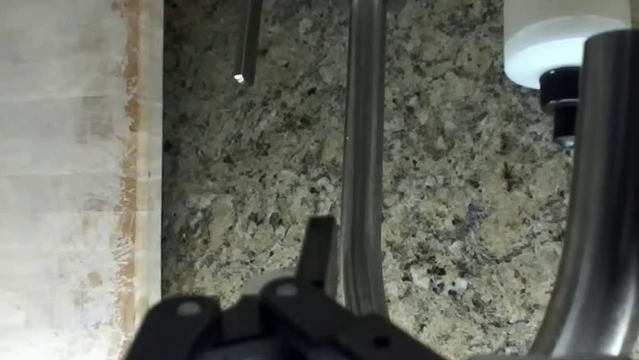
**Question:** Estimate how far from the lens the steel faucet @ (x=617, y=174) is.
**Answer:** 5.4 inches.

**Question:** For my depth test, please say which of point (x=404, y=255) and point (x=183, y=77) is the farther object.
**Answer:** Point (x=183, y=77) is deeper.

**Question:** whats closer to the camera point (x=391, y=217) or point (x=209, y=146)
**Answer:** That's point (x=391, y=217).

